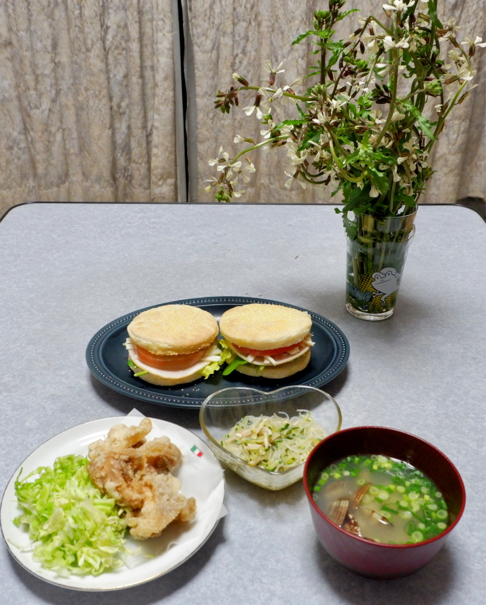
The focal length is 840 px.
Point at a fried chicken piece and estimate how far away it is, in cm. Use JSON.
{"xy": [141, 477], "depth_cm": 68.7}
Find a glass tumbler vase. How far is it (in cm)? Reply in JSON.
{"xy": [375, 262], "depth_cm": 94.0}
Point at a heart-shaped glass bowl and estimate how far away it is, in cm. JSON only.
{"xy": [263, 405], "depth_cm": 78.4}
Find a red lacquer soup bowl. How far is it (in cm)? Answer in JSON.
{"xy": [367, 548], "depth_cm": 60.6}
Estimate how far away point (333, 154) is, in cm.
83.2
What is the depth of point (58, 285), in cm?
107.2
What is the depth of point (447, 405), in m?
0.831
